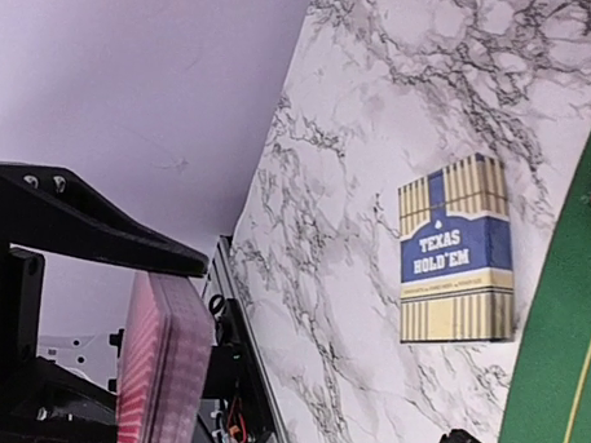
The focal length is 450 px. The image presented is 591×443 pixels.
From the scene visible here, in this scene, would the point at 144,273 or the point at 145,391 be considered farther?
the point at 144,273

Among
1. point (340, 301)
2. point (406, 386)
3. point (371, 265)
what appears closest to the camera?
point (406, 386)

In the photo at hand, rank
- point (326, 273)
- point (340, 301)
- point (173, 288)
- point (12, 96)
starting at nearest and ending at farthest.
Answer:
point (173, 288)
point (340, 301)
point (326, 273)
point (12, 96)

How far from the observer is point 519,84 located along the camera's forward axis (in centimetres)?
20.6

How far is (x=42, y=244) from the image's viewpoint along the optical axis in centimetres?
11.4

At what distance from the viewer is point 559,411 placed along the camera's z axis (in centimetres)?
15.6

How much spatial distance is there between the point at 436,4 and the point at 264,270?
315 millimetres

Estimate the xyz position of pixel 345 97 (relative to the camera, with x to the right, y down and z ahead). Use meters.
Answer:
(0.044, -0.106, 0.370)

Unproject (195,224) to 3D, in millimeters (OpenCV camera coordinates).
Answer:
(-143, 3, 628)

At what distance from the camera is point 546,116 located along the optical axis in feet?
0.620

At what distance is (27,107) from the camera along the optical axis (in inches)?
18.25

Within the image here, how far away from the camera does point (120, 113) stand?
1.666 feet

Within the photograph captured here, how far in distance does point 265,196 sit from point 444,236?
310 millimetres

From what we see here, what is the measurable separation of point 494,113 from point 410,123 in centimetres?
7.3

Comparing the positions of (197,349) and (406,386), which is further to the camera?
(406,386)

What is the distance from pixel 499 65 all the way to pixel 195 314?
209mm

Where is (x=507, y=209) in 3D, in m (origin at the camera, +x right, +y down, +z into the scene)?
(0.105, -0.007, 0.205)

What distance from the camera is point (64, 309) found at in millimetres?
636

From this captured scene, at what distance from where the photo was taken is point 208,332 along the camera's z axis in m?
0.097

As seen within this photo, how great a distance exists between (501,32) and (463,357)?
176 millimetres

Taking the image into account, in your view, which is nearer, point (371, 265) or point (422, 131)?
point (422, 131)

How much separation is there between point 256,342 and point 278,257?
0.322 ft

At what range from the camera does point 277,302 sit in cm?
43.8
